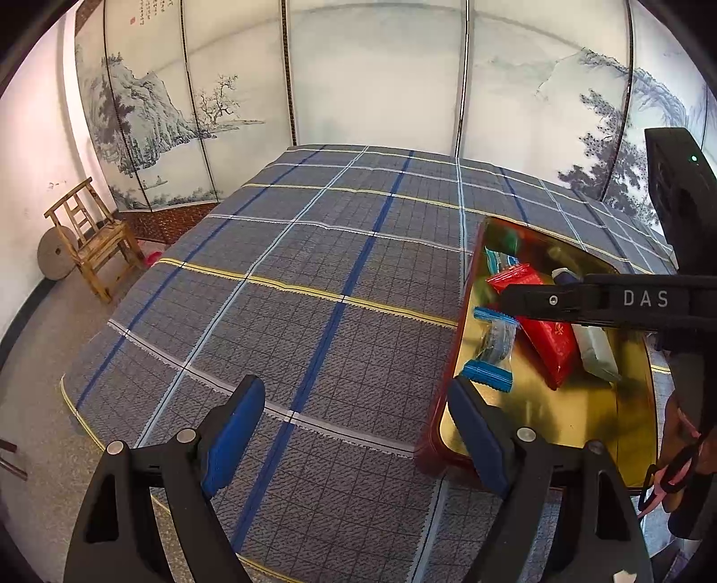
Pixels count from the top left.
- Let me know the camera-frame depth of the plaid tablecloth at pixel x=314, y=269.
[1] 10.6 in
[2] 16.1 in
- [1]
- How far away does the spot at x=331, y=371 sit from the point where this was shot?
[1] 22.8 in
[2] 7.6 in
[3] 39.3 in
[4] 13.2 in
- [2]
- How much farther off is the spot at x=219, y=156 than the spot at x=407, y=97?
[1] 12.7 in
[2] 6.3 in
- [1]
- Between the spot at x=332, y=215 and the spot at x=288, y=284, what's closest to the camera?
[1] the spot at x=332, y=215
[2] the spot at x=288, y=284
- [2]
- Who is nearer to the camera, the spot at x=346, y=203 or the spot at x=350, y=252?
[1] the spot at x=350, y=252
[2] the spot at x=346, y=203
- [1]
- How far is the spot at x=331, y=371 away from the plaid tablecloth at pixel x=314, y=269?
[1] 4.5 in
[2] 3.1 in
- [1]
